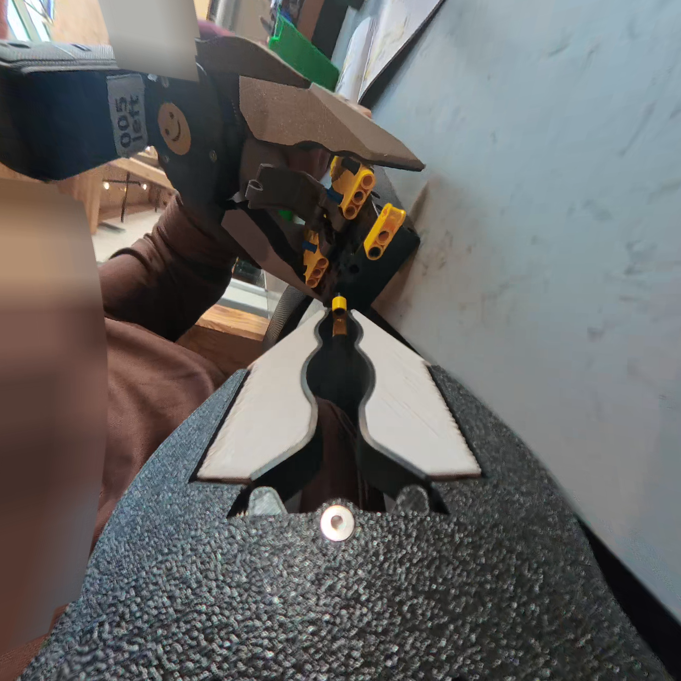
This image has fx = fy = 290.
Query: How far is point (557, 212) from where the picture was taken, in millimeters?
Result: 79
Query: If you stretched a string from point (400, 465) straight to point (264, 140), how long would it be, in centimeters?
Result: 17.1
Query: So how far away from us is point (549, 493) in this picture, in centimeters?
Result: 6.0
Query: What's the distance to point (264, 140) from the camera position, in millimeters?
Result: 153
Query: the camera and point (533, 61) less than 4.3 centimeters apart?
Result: No
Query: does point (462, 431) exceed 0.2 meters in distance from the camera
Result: No
